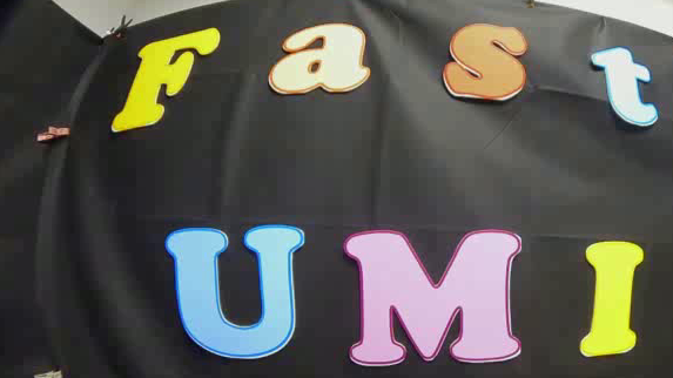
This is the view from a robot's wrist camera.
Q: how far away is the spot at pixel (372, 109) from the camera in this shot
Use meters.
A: 0.755
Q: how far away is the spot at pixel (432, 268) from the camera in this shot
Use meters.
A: 0.660
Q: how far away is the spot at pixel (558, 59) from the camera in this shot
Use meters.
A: 0.715
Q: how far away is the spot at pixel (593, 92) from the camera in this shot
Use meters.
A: 0.682
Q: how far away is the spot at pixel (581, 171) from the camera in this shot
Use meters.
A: 0.646
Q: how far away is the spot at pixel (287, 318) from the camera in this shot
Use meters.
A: 0.692
